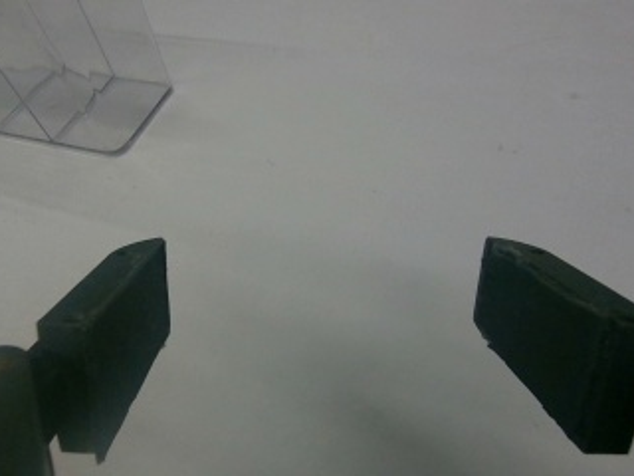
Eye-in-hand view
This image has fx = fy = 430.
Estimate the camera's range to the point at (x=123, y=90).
202mm
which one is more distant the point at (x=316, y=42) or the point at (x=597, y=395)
The point at (x=316, y=42)
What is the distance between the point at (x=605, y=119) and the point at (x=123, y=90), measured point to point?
224mm
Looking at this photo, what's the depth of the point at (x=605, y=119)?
204mm
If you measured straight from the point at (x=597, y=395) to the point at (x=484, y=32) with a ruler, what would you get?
233mm
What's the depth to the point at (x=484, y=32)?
249mm
